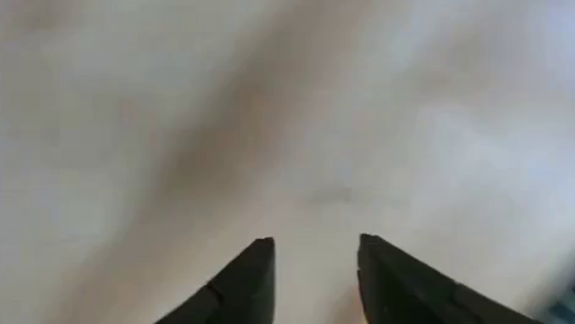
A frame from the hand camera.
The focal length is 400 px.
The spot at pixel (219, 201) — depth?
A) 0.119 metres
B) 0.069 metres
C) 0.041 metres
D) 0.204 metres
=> A
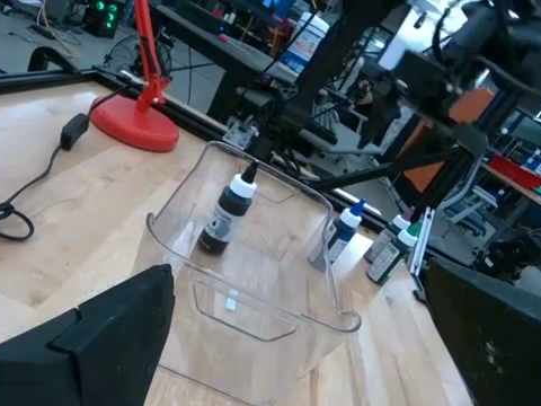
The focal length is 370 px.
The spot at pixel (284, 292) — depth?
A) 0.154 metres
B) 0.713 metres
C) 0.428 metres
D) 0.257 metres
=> C
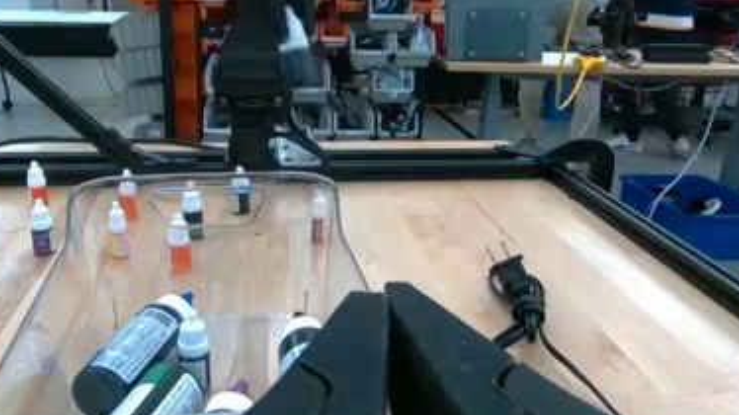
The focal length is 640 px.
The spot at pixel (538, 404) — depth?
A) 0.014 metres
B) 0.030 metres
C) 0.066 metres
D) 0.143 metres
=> C
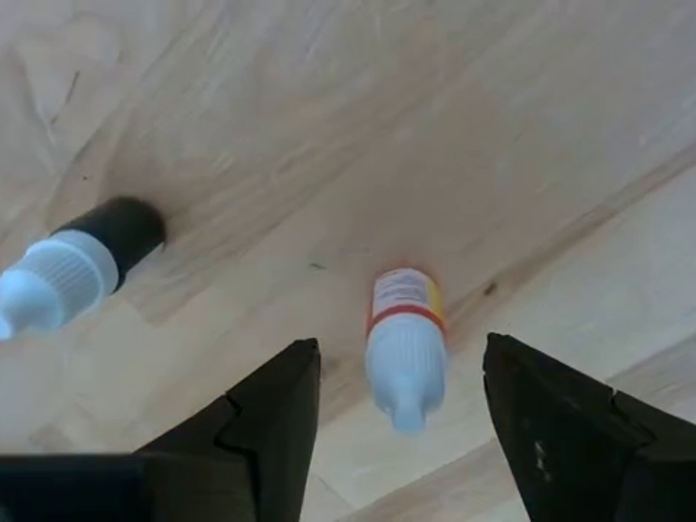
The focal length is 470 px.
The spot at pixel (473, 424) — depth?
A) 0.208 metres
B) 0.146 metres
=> B
